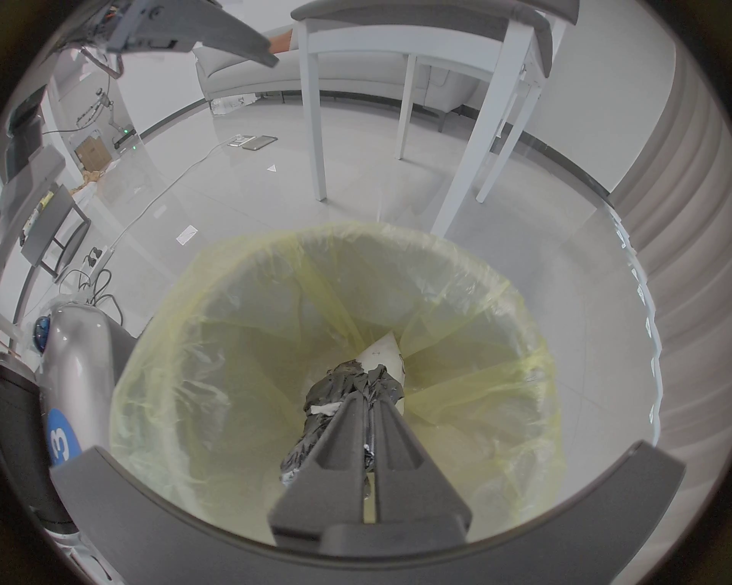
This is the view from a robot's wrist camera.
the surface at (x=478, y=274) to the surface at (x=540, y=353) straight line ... 5.9cm
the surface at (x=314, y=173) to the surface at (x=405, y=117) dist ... 39.7cm
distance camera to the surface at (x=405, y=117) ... 52.8cm
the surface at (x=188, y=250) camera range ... 40.7cm
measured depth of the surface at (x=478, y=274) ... 10.8cm
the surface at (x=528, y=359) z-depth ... 8.8cm
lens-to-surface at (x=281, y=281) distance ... 13.3cm
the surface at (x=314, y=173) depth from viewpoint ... 45.6cm
